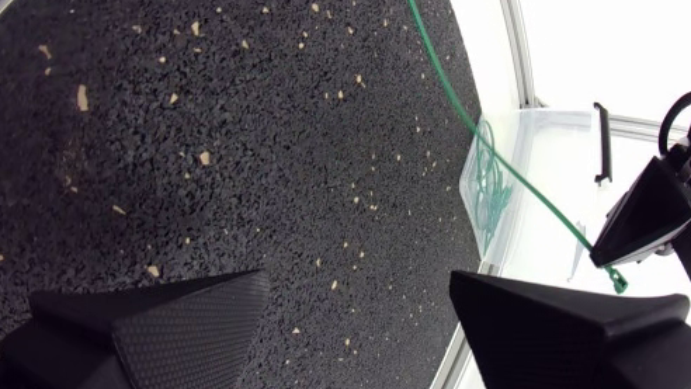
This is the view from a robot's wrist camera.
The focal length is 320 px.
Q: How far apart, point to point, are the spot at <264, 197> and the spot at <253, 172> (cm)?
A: approx 1.5 centimetres
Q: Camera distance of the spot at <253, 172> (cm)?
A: The spot at <253, 172> sits about 15.0 centimetres away.
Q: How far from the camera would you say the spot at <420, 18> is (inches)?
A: That's 9.9 inches.
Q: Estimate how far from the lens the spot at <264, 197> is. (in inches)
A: Depth: 6.2 inches.
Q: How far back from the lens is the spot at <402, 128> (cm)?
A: Estimated at 25.1 centimetres.
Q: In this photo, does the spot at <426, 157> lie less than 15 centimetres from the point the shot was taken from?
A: No
